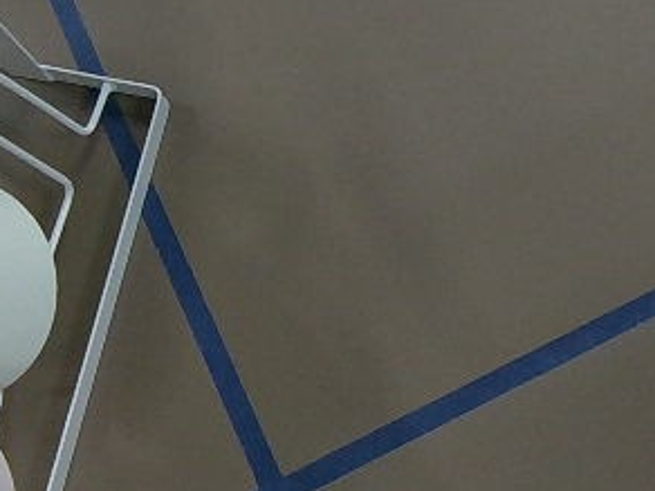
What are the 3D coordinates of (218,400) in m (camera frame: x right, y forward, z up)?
(-0.043, 0.424, -0.061)

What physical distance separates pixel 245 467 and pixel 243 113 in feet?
0.484

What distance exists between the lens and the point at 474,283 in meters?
0.422

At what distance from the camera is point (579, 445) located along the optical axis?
0.402 meters

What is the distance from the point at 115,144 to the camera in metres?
0.454

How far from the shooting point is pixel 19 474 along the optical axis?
42.6 cm

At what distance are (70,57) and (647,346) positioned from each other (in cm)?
27.6

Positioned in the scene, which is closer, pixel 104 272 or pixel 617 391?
pixel 617 391

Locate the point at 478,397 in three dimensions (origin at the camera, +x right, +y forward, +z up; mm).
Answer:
(60, 413, -60)

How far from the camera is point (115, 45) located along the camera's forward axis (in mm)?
465

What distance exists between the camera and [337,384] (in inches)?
16.51

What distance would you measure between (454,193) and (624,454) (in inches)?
4.82

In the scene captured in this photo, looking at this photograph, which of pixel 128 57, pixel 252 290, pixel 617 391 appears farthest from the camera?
pixel 128 57

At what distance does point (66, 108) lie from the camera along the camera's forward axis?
46.0cm

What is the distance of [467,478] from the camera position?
40.5 centimetres

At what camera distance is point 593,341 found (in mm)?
413

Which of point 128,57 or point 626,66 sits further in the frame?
point 128,57

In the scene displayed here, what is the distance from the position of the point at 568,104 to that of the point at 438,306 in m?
0.102

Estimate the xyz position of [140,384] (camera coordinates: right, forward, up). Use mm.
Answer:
(-75, 429, -55)

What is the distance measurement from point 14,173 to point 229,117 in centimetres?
9.5

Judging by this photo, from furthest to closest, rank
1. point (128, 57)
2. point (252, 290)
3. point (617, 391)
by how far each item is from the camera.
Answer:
point (128, 57) → point (252, 290) → point (617, 391)

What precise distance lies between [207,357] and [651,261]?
0.183 meters
